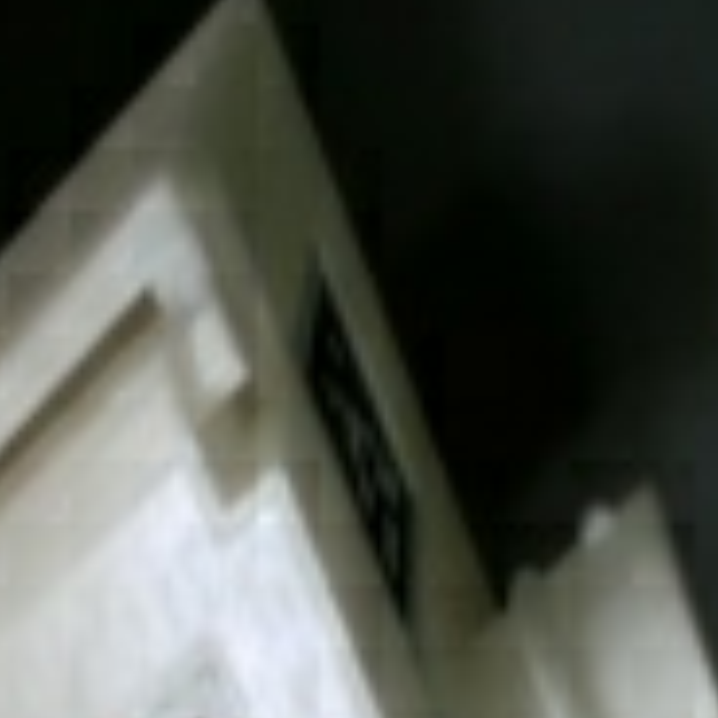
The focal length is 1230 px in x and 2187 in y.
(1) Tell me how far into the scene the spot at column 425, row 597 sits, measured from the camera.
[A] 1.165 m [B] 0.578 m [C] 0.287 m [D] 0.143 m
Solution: D
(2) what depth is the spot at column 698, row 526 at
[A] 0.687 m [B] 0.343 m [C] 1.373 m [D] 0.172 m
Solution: D
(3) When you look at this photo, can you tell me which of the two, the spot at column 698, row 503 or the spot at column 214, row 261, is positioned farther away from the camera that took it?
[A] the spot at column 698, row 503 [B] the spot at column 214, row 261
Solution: A
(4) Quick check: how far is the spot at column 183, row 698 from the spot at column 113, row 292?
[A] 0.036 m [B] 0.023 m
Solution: B
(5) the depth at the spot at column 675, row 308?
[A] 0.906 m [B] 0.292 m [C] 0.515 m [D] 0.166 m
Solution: D
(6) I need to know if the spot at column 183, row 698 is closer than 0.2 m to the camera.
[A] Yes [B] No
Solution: A
